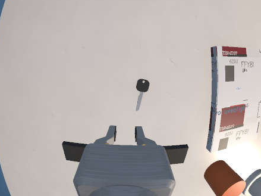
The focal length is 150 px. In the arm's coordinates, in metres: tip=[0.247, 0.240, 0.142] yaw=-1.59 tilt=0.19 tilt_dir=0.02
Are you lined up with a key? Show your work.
Key: at (141, 89)
Where the gripper would land: (126, 115)
Error right in the image ≈ 0.023 m
Error up in the image ≈ 0.044 m
Image right, in the arm's axes = (cos(yaw), sin(yaw)) = (cos(-1.59), sin(-1.59)) = (-0.019, -1.000)
Image up, in the arm's axes = (-sin(yaw), cos(yaw)) = (1.000, -0.019)
Move = error right · image right + error up · image up = 0.023 · (-0.019, -1.000) + 0.044 · (1.000, -0.019) = (0.044, -0.024) m
Goal = tip + move = (0.247, 0.240) + (0.044, -0.024) = (0.291, 0.216) m
Length of the move = √(0.044² + (-0.024)²) = 0.050 m
Lined up (within 0.02 m)? 0.050 ≥ 0.02, so no
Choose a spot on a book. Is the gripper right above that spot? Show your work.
Book: at (235, 96)
Where the gripper would land: (126, 115)
Error right in the image ≈ 0.196 m
Error up in the image ≈ 0.035 m
Image right, in the arm's axes = (cos(yaw), sin(yaw)) = (cos(-1.59), sin(-1.59)) = (-0.019, -1.000)
Image up, in the arm's axes = (-sin(yaw), cos(yaw)) = (1.000, -0.019)
Move = error right · image right + error up · image up = 0.196 · (-0.019, -1.000) + 0.035 · (1.000, -0.019) = (0.031, -0.197) m
Goal = tip + move = (0.247, 0.240) + (0.031, -0.197) = (0.278, 0.043) m
Length of the move = √(0.031² + (-0.197)²) = 0.199 m
Lined up (within 0.02 m)? 0.199 ≥ 0.02, so no
